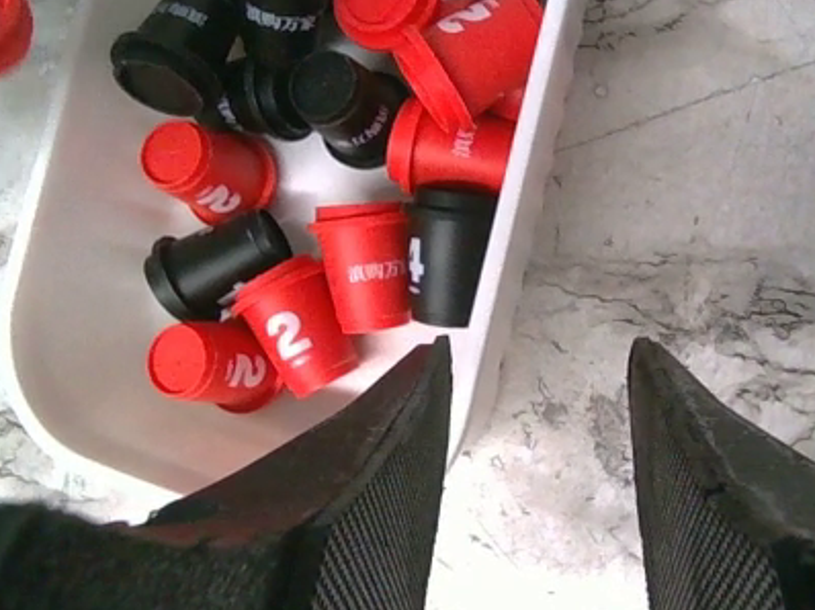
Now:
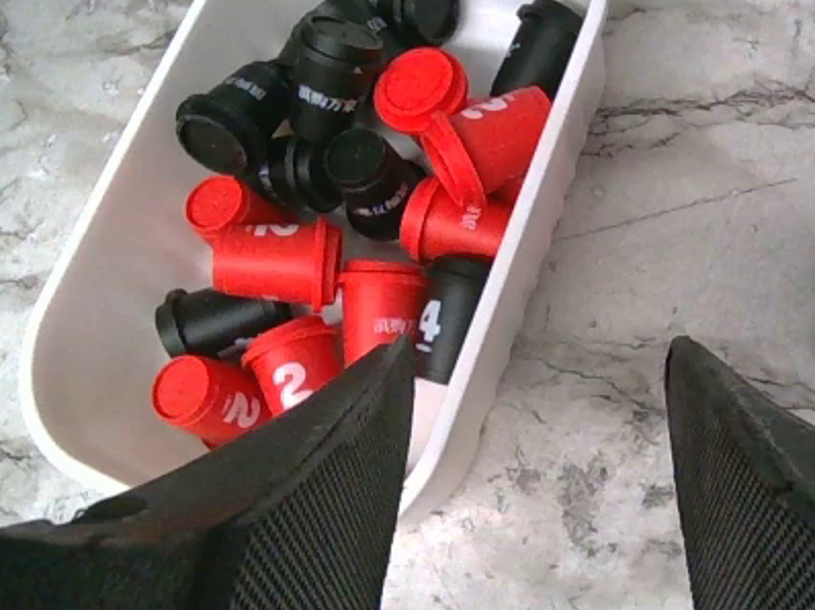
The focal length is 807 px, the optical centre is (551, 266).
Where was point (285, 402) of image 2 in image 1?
[284, 353]
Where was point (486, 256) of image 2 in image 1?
[485, 187]
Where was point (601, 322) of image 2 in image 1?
[616, 239]
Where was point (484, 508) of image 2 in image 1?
[512, 445]
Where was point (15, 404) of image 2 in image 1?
[10, 371]
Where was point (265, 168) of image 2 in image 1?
[224, 101]
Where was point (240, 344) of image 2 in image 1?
[236, 291]
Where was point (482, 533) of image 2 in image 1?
[512, 470]
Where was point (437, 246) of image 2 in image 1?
[428, 174]
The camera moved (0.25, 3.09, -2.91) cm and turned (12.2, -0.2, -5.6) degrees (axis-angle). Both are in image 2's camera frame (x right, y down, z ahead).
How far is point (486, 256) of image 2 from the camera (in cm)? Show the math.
In image 1: (485, 187)
Lens distortion: small
With the camera's turn undone = (485, 187) rotated by (-12.2, 0.2, 5.6) degrees = (487, 353)
Disparity in y = 353 - 256 = 97 px
Pixels from centre = 353 - 266 = 87 px
Depth = (focal length * move down - pixels from centre * move ahead) / disparity = (807 * 3.09 - 87 * (-2.91)) / 97 = (2493.63 - (-253.17)) / 97 = 2746.8 / 97 = 28.3 cm
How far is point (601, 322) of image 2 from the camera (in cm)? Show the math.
In image 1: (616, 239)
Lens distortion: small
With the camera's turn undone = (616, 239) rotated by (-12.2, 0.2, 5.6) degrees = (614, 419)
Disparity in y = 419 - 322 = 97 px
Pixels from centre = 419 - 266 = 153 px
Depth = (focal length * move down - pixels from centre * move ahead) / disparity = (807 * 3.09 - 153 * (-2.91)) / 97 = (2493.63 - (-445.23)) / 97 = 2938.86 / 97 = 30.3 cm
